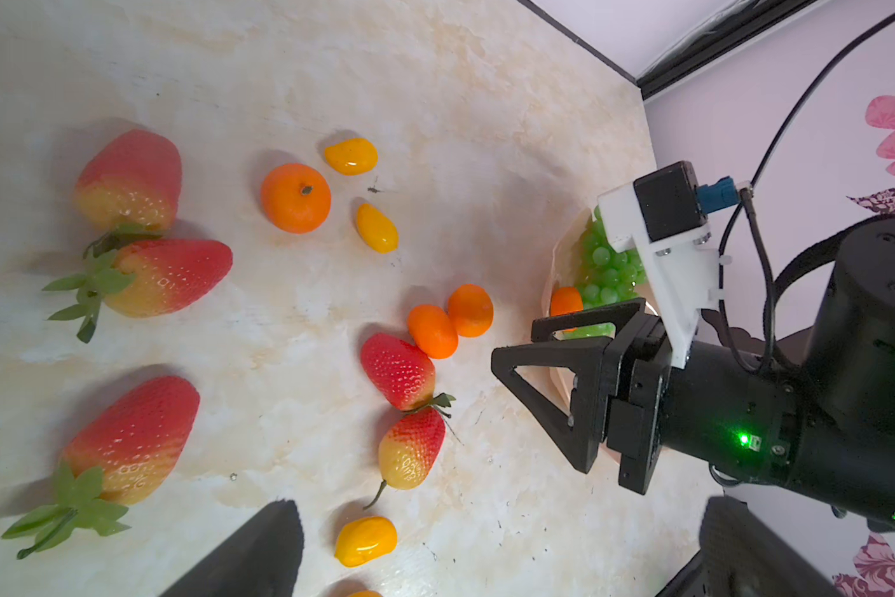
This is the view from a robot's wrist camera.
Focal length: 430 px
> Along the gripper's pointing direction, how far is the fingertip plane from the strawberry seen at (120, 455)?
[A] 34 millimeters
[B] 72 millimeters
B
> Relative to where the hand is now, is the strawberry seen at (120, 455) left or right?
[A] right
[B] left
B
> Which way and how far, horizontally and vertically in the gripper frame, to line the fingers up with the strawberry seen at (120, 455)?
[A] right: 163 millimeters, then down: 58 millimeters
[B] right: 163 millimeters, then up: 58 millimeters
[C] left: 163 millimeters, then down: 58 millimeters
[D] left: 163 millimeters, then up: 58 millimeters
C
